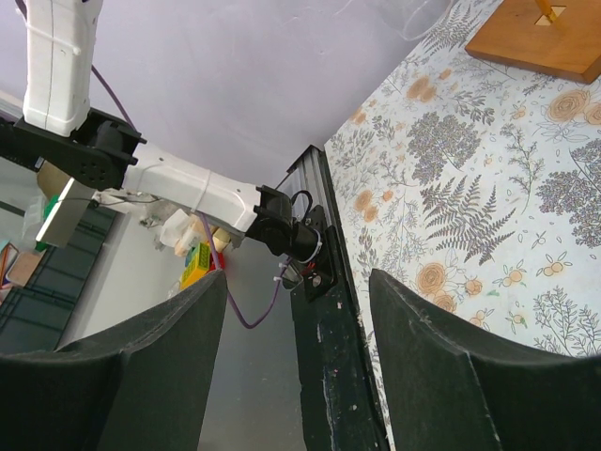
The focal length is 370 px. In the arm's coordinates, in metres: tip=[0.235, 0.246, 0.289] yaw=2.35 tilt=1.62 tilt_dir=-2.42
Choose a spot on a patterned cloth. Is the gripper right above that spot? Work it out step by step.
Patterned cloth: at (466, 164)
Spot straight below the gripper: (577, 421)
Offset right in the image ≈ 0.017 m (measured parallel to the ground, though from here the point appears left of the landing spot)
Offset up in the image ≈ 0.299 m
Image right, in the arm's axes = (cos(yaw), sin(yaw)) = (cos(2.35), sin(2.35)) = (-0.703, 0.711)
Image up, in the arm's axes = (-sin(yaw), cos(yaw)) = (-0.711, -0.703)
Move = offset right · image right + offset up · image up = 0.017 · (-0.703, 0.711) + 0.299 · (-0.711, -0.703) = (-0.225, -0.198) m
New position = tip + move = (0.235, 0.246) + (-0.225, -0.198) = (0.010, 0.048) m
Distance to move = √((-0.225)² + (-0.198)²) = 0.300 m
Lined up (within 0.02 m)? 0.300 ≥ 0.02, so no
